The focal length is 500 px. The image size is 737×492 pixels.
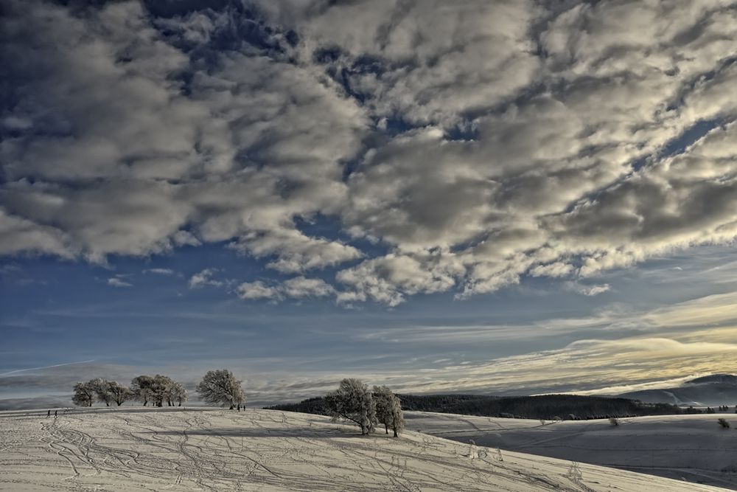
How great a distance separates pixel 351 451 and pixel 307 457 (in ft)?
20.3

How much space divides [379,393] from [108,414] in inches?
1676

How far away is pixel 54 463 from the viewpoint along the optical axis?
3969 centimetres

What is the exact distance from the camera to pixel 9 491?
28.7 meters

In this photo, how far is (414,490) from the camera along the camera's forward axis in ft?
123

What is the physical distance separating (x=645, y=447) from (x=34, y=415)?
3671 inches

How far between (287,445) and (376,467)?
13085 mm

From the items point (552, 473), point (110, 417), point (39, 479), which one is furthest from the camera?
point (110, 417)

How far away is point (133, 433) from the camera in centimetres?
5894

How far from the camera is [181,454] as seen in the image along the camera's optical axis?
4684 centimetres

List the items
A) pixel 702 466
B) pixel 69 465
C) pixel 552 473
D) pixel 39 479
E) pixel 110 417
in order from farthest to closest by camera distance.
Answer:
pixel 110 417 → pixel 702 466 → pixel 552 473 → pixel 69 465 → pixel 39 479

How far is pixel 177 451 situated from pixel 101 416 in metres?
35.9

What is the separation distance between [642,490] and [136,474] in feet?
137

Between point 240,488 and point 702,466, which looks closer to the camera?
point 240,488

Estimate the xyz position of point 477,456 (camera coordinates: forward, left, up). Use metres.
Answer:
(56.53, -12.23, -23.62)

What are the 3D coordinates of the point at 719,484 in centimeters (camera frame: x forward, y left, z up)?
(5672, -3963, -2686)

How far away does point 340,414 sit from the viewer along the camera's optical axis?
68562mm

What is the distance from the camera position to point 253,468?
41906 mm

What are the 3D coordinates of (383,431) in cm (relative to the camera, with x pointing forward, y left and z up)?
(6925, -208, -2559)

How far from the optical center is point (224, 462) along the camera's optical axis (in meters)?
44.0

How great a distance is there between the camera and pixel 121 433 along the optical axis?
58.6 m

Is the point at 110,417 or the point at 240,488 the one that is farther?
the point at 110,417

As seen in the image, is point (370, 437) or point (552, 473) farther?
point (370, 437)
